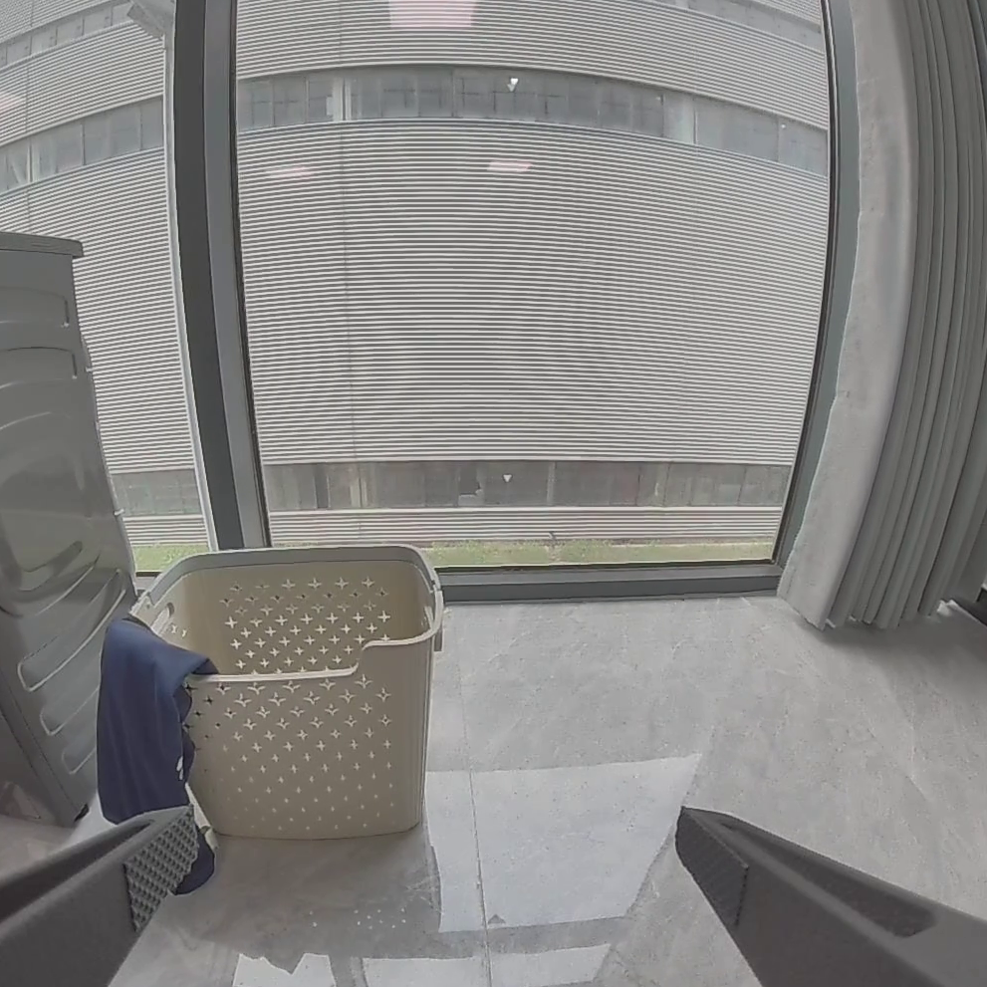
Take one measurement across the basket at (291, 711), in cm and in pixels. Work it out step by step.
Actual size ≈ 41.0 cm
Opposite edges: (287, 549), (295, 838)
Size in the image = √((295 - 287)² + (838 - 549)²) = 289 px
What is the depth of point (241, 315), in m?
1.037
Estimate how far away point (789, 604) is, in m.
1.152
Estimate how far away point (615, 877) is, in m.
0.600
